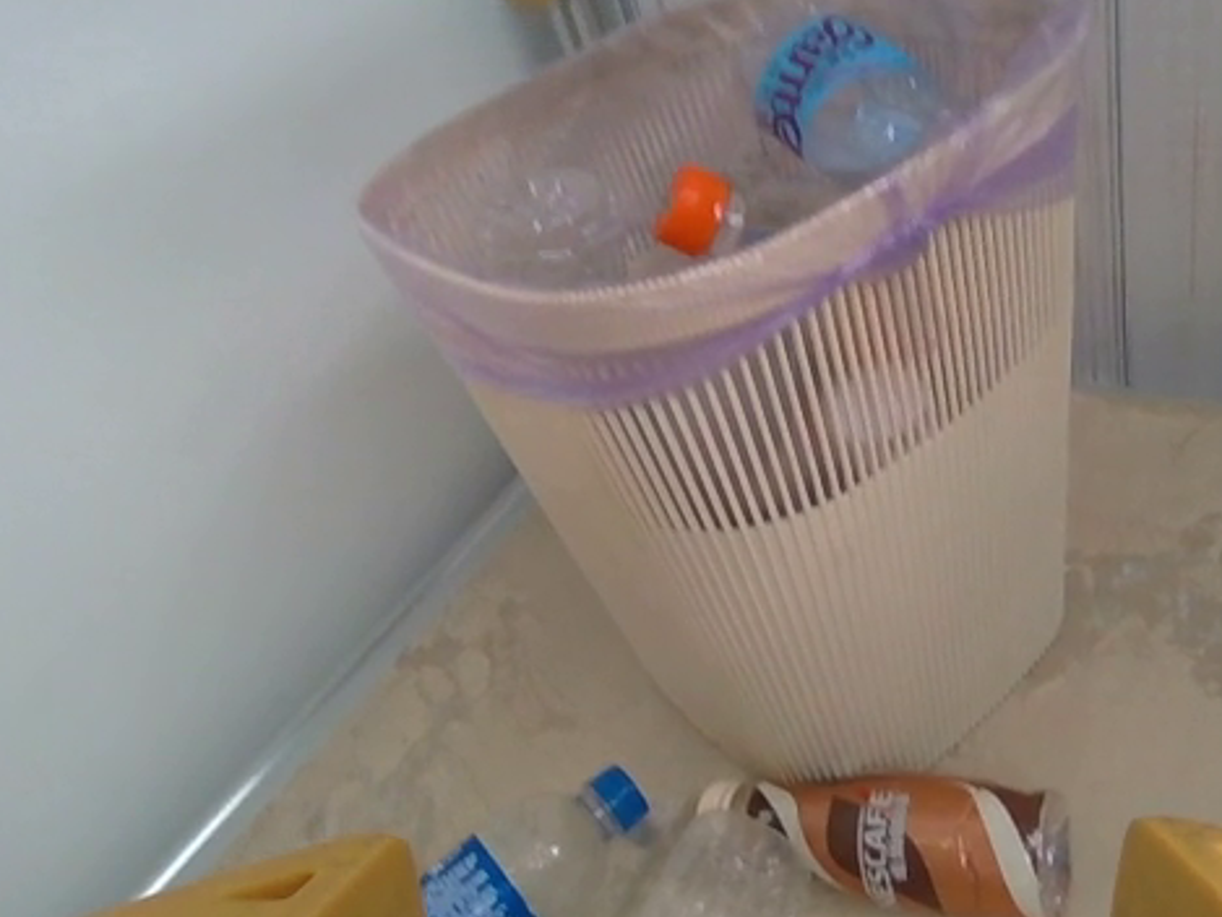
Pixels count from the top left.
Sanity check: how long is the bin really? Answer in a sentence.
Measured along its longest side, the bin is about 36.8 cm.

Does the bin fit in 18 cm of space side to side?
Nope

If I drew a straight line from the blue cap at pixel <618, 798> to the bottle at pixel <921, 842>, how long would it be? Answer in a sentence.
The blue cap at pixel <618, 798> and the bottle at pixel <921, 842> sit about 15.3 cm from each other.

